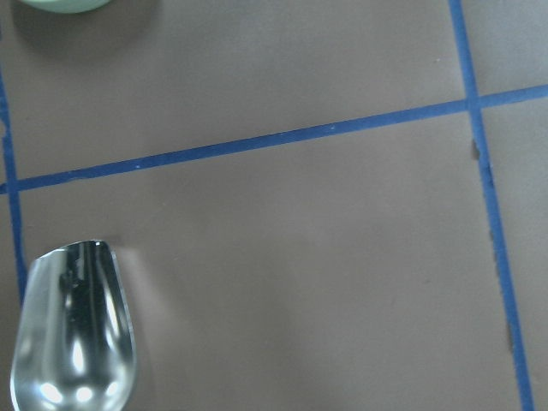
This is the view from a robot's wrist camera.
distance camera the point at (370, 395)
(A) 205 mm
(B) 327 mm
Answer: B
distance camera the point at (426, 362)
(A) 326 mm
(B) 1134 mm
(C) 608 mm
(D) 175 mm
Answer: A
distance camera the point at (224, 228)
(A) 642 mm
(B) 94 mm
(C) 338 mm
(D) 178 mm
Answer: C
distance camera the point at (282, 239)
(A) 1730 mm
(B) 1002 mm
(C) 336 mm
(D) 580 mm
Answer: C
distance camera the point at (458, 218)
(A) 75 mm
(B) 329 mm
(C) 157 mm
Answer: B
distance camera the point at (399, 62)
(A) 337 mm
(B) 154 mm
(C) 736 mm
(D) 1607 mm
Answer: A
